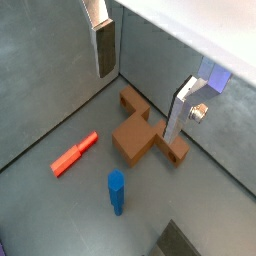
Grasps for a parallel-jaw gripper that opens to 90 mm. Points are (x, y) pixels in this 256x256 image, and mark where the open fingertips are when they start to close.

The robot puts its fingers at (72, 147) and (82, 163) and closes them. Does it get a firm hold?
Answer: Yes

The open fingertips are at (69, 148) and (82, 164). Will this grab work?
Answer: Yes

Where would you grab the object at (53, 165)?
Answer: [[71, 146], [81, 166]]

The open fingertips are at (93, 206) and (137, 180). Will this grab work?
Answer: Yes

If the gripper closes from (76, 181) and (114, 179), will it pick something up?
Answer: No

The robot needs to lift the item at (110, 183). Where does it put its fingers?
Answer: [[101, 194], [131, 190]]

